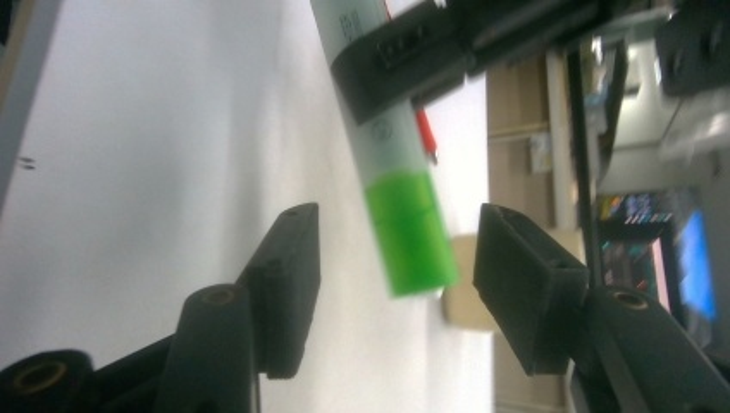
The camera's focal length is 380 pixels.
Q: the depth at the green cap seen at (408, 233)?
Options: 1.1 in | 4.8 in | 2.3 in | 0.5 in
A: 4.8 in
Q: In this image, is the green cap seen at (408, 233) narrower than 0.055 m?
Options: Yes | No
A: Yes
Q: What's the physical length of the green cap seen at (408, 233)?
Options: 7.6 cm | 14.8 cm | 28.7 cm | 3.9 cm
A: 3.9 cm
